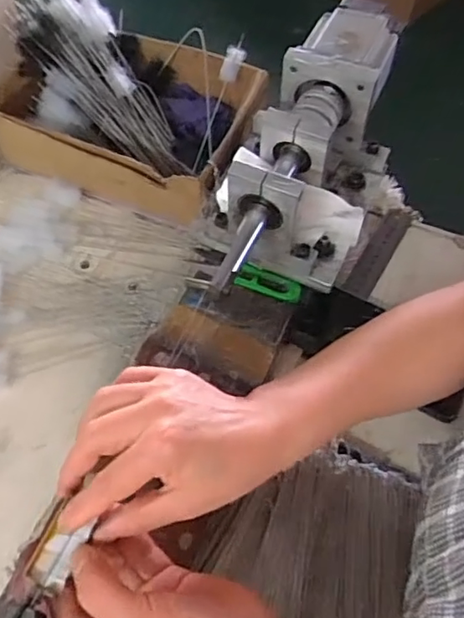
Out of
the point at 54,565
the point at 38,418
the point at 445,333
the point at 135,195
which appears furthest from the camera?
the point at 135,195

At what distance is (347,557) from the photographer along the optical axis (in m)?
0.471

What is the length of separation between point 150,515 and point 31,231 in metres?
0.383

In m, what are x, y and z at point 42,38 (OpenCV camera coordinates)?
(-0.216, -0.308, 0.609)

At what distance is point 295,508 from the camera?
1.559ft

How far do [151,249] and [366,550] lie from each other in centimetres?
35.1

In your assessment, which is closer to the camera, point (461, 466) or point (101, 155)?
point (461, 466)

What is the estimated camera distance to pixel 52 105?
63.5 centimetres

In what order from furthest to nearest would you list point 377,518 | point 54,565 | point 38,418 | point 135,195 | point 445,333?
point 135,195 → point 38,418 → point 377,518 → point 445,333 → point 54,565

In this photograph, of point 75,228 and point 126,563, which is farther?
point 75,228

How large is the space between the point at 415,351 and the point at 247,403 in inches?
4.74

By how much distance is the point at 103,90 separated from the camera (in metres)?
0.634

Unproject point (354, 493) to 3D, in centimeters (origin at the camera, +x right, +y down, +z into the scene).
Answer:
(9.8, 14.7, 48.5)

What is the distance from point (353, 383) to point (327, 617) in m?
0.196

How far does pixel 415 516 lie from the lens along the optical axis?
485 millimetres

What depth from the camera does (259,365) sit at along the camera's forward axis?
0.509 metres

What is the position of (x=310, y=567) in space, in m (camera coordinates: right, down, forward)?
(0.059, 0.197, 0.465)

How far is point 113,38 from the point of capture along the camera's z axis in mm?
644

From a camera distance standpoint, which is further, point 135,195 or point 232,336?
point 135,195

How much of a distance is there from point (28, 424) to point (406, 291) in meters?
0.391

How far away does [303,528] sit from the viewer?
473mm

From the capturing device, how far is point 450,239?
0.624 m

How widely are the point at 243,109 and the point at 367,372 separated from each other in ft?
1.085
